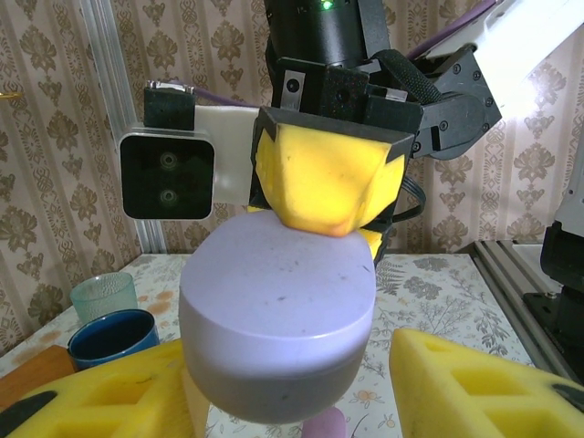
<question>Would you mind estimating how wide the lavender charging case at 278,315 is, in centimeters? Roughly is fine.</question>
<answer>Approximately 4 centimeters.</answer>
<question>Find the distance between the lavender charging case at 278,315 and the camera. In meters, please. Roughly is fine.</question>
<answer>0.06 meters.</answer>
